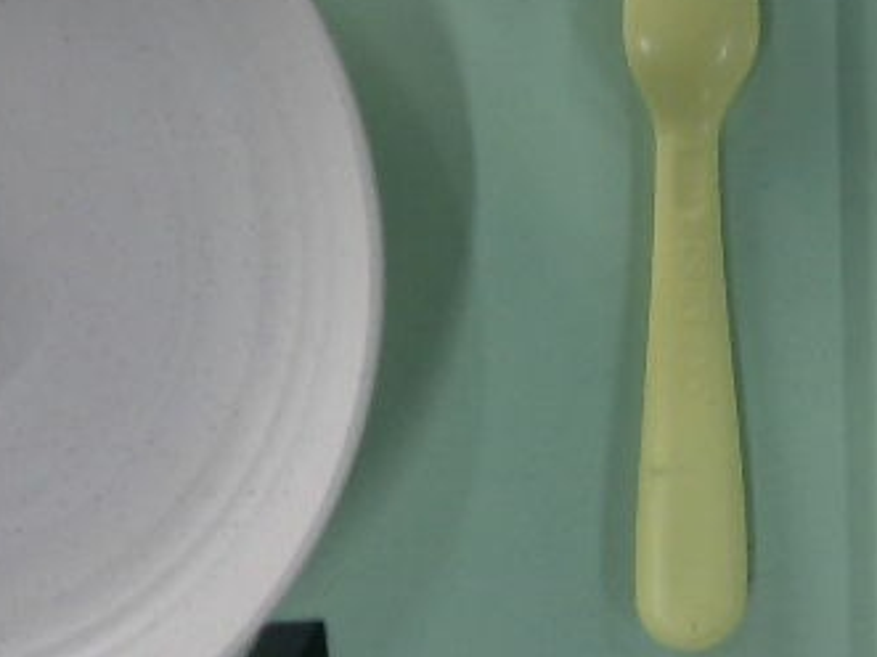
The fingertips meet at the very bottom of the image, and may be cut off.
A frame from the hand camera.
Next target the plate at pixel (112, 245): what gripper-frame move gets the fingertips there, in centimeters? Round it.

10 left, 4 up and 7 forward

